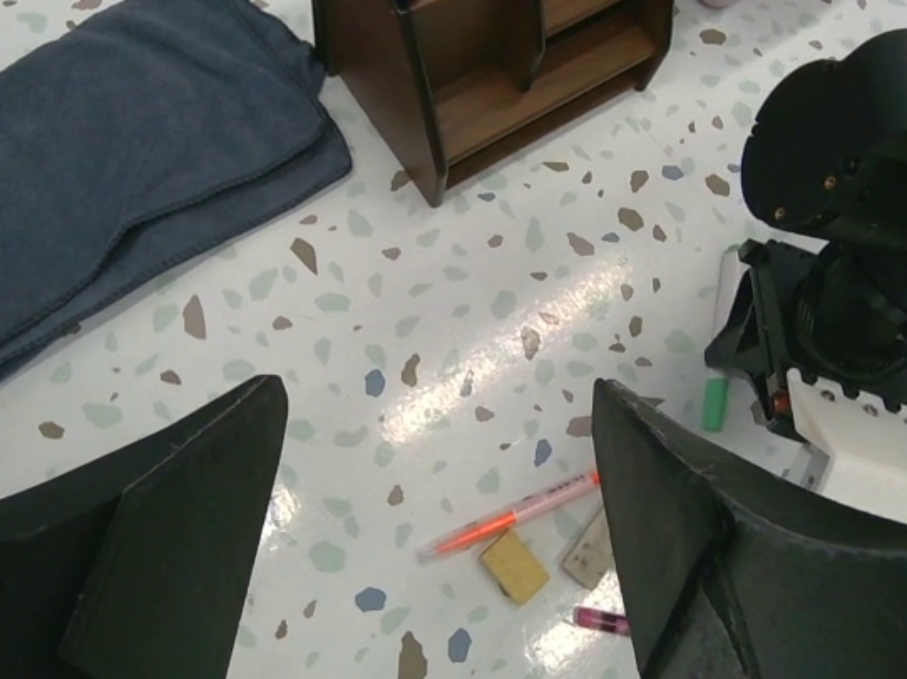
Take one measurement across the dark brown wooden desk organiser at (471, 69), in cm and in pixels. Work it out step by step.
Actual span ≈ 22.8 cm
Edge pixels: (317, 40), (668, 40)
Apparent span = 668 - 317 = 351 px
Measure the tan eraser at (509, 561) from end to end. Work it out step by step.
Actual span ≈ 3.3 cm
Edge pixels: (493, 542), (535, 592)
Apparent span = √((535 - 493)² + (592 - 542)²) = 65 px
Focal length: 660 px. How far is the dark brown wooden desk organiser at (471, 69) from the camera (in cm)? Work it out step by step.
Depth = focal length × actual span / apparent span = 660 × 22.8 / 351 = 42.9 cm
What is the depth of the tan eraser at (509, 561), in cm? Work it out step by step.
Depth = focal length × actual span / apparent span = 660 × 3.3 / 65 = 33.5 cm
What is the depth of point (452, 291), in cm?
40.3
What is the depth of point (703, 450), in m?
0.10
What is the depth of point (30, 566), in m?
0.06
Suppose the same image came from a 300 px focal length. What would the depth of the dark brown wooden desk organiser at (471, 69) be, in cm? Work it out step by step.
Depth = focal length × actual span / apparent span = 300 × 22.8 / 351 = 19.5 cm
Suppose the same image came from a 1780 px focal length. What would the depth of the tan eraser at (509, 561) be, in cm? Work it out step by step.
Depth = focal length × actual span / apparent span = 1780 × 3.3 / 65 = 90.4 cm
